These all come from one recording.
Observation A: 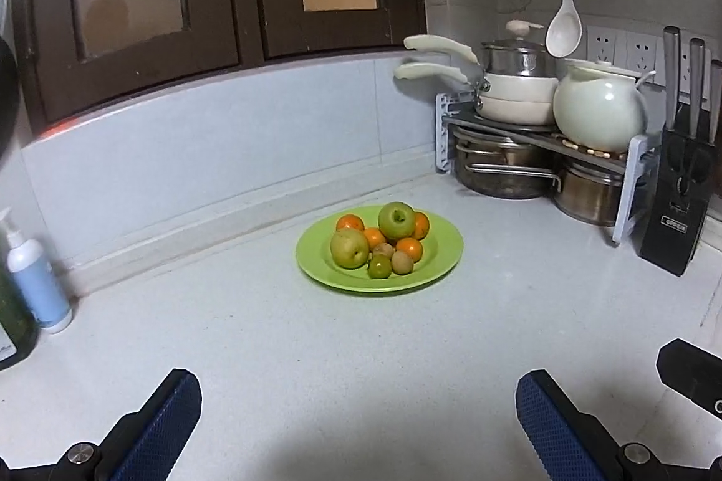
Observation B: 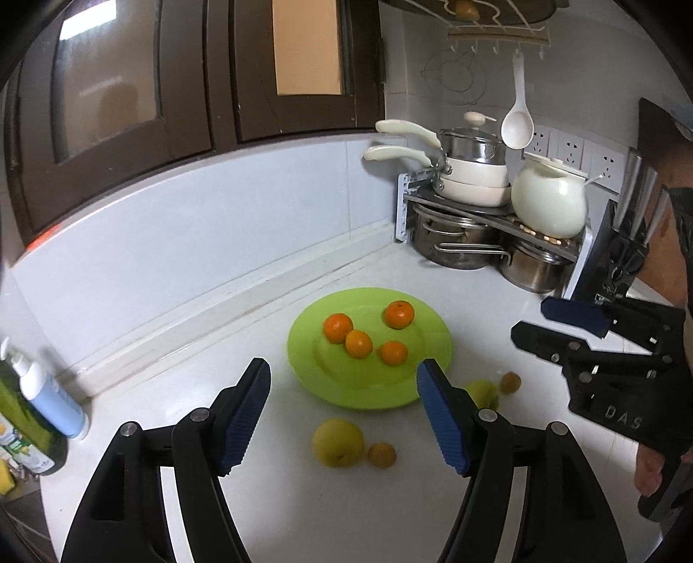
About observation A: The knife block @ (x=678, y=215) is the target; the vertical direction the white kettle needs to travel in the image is down.
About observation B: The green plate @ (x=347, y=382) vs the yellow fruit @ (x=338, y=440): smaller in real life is the yellow fruit.
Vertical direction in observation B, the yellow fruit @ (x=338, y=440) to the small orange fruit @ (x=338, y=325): up.
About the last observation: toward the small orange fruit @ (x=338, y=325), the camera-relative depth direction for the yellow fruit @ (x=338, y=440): farther
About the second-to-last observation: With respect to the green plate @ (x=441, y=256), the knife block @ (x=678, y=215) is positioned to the right in the frame.
